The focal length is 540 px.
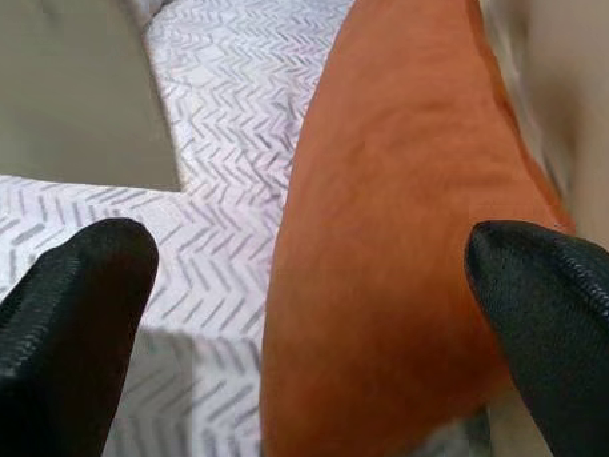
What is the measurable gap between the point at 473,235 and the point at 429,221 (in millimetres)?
132

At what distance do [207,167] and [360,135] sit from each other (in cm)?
26.6

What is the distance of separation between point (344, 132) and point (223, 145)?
0.273 metres

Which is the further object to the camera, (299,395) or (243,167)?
(243,167)

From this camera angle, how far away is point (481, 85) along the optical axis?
1.015 ft

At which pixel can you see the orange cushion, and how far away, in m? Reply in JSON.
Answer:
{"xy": [384, 177], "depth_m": 0.283}

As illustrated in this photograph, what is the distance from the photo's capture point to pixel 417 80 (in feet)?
1.094

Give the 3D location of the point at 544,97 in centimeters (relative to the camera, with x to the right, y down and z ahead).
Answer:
(15.3, -8.4, 35.0)

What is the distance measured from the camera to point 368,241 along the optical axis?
0.866 feet

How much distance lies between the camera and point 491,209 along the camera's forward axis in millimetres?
229

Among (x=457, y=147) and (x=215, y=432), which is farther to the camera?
(x=215, y=432)

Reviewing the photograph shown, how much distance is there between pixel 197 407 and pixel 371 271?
0.190m

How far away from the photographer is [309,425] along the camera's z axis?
0.963ft

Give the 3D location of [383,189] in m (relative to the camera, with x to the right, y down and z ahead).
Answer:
(0.040, -0.020, 0.277)

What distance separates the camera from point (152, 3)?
0.818m

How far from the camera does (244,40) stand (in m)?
0.796

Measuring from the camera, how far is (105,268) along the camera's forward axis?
0.080m

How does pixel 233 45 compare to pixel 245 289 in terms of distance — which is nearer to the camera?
pixel 245 289
